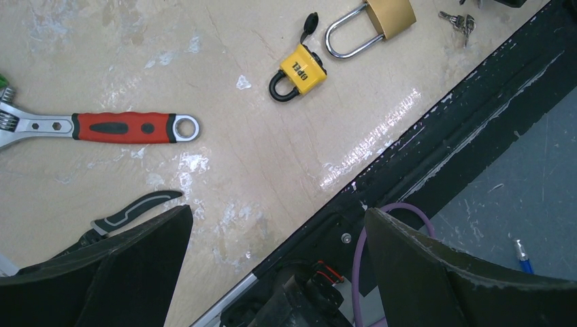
Q1. Of the point at (145, 58) and the point at (69, 292), which lies nearer to the camera?
A1. point at (69, 292)

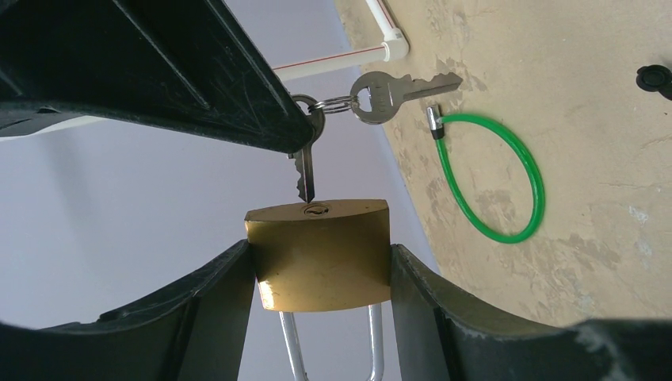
Q2. Of the point at (541, 75) and the point at (465, 213), which lies nearer to the camera?
A2. point at (541, 75)

